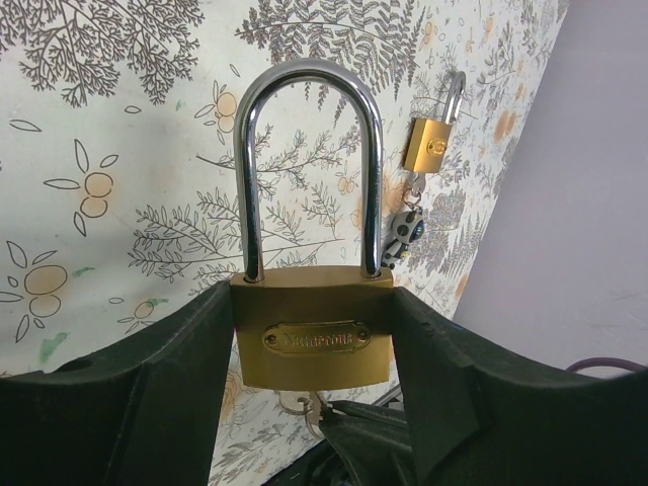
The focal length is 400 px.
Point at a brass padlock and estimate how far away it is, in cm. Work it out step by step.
Location: (311, 323)
Endpoints: (311, 59), (311, 389)
Size in the image = 389 − 59 = 330 px
Real size ≈ 11.2 cm
Depth = focal length × real size ÷ size in the image = 400 × 11.2 ÷ 330 = 13.6 cm
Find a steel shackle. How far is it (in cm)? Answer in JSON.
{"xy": [294, 71], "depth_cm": 11.2}
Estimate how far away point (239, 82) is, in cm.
16.6
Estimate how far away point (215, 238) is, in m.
0.19
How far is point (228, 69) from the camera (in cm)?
16.0
